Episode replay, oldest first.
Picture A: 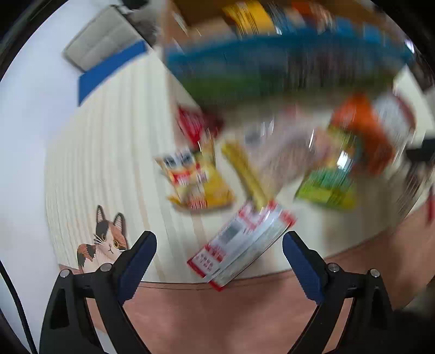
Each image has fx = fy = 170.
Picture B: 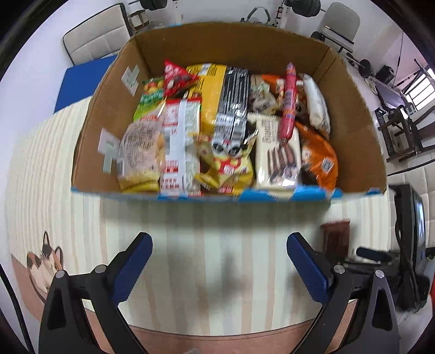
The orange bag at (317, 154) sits 184 millimeters from the camera.
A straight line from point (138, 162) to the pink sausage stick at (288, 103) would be 199 millimeters long.
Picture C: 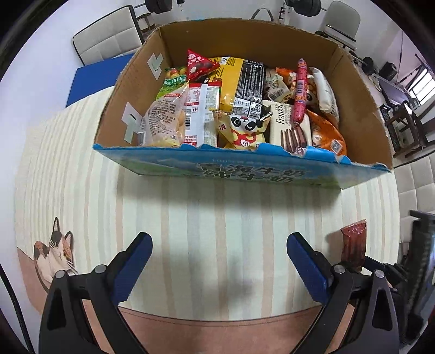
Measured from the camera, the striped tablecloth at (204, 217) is 215 millimeters away.
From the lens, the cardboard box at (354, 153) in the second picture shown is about 164 millimeters away.
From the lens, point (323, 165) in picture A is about 171 millimeters away.
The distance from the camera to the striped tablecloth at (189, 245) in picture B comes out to 205 millimeters.
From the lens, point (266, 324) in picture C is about 175 millimeters away.
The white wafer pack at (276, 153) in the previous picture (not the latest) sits 188 millimeters from the camera.
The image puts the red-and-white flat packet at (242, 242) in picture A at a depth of 196 millimeters.
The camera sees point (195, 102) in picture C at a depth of 204 millimeters.
